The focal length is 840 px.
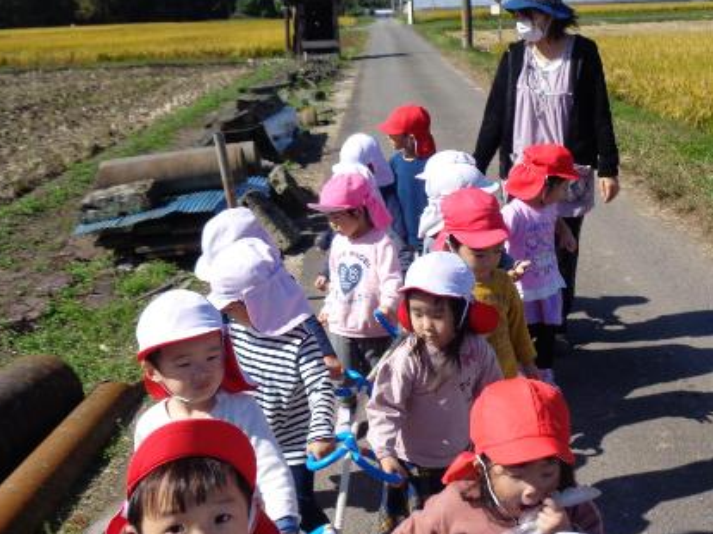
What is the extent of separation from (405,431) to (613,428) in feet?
5.44

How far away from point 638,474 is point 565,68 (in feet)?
7.64

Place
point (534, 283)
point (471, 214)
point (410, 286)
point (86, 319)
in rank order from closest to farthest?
point (410, 286) → point (471, 214) → point (534, 283) → point (86, 319)

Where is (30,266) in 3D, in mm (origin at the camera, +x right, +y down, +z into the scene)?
(-3197, -17, 8534)

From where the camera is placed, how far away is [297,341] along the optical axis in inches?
132

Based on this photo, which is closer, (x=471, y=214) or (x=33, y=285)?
(x=471, y=214)

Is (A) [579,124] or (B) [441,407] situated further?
(A) [579,124]

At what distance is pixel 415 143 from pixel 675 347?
7.04 feet

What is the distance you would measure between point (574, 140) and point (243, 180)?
207 inches

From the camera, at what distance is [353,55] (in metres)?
38.3

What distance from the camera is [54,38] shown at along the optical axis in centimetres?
5133

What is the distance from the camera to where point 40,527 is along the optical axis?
153 inches

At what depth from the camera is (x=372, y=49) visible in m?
42.5

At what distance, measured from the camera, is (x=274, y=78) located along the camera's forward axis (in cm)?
2407

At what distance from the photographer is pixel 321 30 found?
32420 millimetres

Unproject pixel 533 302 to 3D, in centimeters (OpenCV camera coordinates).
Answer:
(95, 19, 450)

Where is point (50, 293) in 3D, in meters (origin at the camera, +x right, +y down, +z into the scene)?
(-2.69, 0.23, 7.66)

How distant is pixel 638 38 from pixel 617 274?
24553 mm

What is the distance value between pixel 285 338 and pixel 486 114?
8.45ft

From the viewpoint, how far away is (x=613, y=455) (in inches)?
163

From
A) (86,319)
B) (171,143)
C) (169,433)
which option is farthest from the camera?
(171,143)

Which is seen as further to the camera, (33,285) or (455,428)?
(33,285)

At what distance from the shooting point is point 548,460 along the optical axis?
7.14ft
